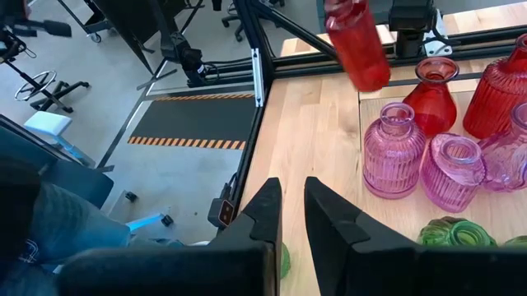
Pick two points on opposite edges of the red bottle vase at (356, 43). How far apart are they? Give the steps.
Actual span ≈ 5.0 cm
Endpoints: (336, 50), (378, 36)
Span in the image = √((378 − 336)² + (50 − 36)²) = 44 px
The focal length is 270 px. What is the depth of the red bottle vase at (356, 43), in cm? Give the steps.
Depth = focal length × actual span / span in the image = 270 × 5.0 / 44 = 30.7 cm
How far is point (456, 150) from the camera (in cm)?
27.3
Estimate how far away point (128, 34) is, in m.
2.42
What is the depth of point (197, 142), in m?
1.88
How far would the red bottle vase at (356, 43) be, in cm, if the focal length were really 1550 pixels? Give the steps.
Depth = focal length × actual span / span in the image = 1550 × 5.0 / 44 = 176.1 cm
